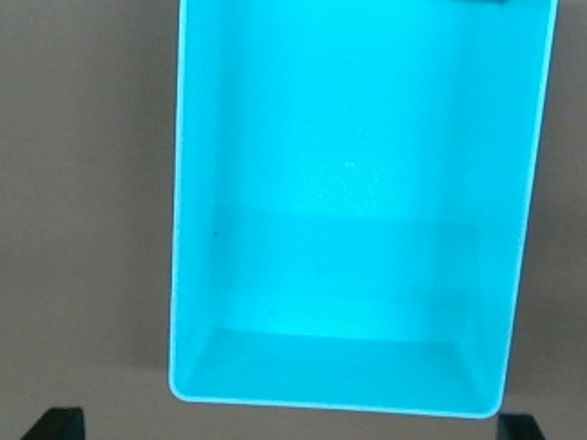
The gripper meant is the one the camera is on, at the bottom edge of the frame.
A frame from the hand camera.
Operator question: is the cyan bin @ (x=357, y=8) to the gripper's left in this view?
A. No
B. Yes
A.
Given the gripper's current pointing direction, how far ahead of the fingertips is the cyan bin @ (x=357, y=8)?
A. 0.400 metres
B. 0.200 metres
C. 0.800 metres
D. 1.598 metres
A.
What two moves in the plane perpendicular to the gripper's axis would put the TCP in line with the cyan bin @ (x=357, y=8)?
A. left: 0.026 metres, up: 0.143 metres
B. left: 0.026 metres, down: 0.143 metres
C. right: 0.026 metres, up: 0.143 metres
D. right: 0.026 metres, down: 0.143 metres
C.
